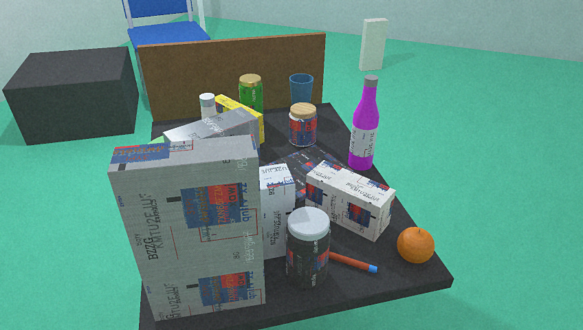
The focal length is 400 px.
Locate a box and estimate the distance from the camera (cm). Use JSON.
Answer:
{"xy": [193, 222], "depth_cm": 54.5}

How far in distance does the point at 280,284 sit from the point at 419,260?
25.1 cm

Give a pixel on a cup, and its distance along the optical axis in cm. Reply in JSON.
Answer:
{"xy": [300, 89], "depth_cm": 114.5}

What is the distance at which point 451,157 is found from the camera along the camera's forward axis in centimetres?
221.3

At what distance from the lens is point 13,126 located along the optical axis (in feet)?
8.019

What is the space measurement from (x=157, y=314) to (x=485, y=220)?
1.597m

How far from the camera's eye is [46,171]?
6.830 ft

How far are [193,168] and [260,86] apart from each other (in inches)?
25.47

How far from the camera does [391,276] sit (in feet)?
2.387

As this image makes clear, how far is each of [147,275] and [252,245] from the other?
159 millimetres

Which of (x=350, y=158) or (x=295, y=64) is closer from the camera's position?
(x=350, y=158)

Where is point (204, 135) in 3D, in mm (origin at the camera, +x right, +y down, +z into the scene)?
(-156, -52, 721)

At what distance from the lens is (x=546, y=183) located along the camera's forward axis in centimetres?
203.2

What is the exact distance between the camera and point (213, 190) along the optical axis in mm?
520

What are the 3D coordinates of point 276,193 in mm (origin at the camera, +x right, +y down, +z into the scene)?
(-26, 47, 670)

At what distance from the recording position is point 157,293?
613 mm

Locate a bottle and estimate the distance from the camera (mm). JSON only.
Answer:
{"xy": [364, 126], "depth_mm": 917}

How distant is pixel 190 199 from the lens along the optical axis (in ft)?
1.711

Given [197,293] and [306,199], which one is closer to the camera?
[197,293]

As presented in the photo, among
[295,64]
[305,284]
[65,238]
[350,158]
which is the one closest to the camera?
[305,284]

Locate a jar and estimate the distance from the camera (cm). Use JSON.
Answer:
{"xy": [251, 91], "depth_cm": 109.2}
